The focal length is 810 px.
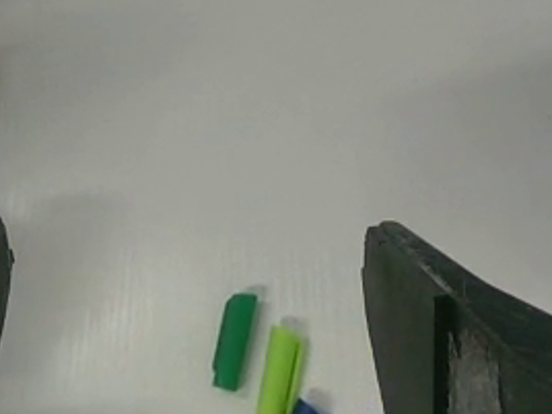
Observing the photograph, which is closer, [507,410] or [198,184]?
[507,410]

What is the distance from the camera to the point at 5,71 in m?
0.44

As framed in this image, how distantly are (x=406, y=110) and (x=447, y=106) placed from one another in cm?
1.8

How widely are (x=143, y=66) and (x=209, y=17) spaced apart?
0.142 feet

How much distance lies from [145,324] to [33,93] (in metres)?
0.15

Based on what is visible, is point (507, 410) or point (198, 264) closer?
point (507, 410)

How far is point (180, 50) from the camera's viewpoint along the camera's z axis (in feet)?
1.36

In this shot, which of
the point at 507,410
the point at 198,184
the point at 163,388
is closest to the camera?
the point at 507,410

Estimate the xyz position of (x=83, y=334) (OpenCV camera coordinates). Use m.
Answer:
(-0.091, 0.059, 0.380)

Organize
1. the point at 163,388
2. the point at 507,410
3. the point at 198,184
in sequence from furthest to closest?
the point at 198,184 > the point at 163,388 > the point at 507,410

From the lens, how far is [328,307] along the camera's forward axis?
35.5 cm

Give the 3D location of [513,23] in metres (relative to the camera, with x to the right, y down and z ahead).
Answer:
(0.108, -0.084, 0.373)

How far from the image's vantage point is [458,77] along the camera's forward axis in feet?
1.22

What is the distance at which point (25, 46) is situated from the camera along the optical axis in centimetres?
44.1

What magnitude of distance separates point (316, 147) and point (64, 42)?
159 millimetres

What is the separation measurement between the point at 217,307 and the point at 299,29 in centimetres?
14.2

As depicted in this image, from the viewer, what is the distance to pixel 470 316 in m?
0.10

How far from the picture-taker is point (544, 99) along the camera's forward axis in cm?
35.9

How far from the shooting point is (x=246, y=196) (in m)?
0.38

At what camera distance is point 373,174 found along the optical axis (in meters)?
0.37

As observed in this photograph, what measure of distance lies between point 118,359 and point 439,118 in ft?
0.60

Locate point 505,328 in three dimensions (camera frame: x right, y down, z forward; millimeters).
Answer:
(26, 13, 94)
